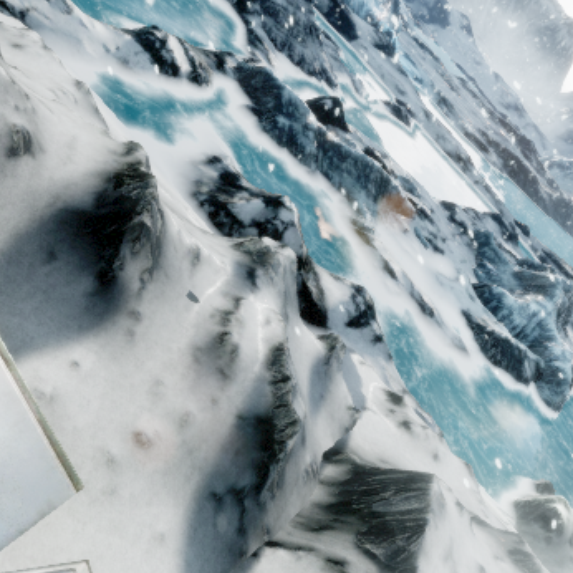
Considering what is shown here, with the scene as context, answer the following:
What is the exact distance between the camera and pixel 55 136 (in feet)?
10.3

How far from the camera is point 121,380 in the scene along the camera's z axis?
2643 mm

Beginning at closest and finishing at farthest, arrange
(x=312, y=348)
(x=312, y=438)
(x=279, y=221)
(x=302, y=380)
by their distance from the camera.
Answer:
1. (x=312, y=438)
2. (x=302, y=380)
3. (x=312, y=348)
4. (x=279, y=221)

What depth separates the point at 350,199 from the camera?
8875 millimetres

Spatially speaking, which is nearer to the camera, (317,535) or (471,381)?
(317,535)

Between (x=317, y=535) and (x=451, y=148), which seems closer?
(x=317, y=535)

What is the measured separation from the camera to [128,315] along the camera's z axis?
2.89 metres

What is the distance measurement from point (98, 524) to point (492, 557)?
2421 mm

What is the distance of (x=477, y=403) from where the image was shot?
7.90 metres

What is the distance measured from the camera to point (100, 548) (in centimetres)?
208

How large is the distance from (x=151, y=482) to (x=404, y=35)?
36658 millimetres

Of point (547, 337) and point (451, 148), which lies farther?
point (451, 148)

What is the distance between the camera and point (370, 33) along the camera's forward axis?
2054 centimetres

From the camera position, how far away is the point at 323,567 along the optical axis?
104 inches

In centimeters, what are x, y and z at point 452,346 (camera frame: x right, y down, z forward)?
(258, 95, 812)

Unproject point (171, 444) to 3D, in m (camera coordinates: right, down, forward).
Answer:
(-0.57, 0.79, 2.60)

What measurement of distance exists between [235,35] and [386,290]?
6194 millimetres

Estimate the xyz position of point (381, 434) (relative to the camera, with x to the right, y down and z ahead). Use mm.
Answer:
(832, 1298, 4543)

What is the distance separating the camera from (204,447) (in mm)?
2714

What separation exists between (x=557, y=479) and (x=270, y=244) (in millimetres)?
7099

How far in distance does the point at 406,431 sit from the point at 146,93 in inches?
200

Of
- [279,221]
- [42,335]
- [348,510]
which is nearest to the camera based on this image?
[42,335]

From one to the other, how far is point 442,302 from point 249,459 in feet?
23.0
